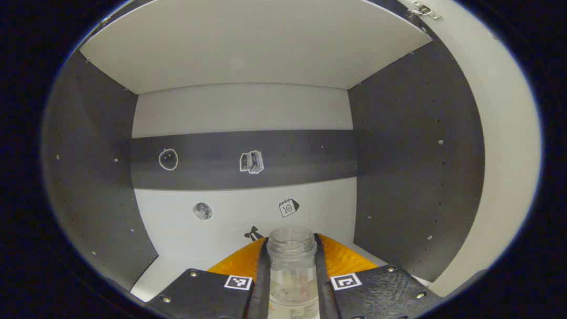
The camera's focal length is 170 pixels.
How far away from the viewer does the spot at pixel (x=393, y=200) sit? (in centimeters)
25.1 centimeters.

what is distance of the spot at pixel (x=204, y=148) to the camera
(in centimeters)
30.6 centimeters.

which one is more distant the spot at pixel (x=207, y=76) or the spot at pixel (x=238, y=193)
The spot at pixel (x=238, y=193).

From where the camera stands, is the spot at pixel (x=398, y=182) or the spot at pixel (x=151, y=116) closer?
The spot at pixel (x=398, y=182).

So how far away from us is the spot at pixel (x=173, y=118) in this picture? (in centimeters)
29.0 centimeters.

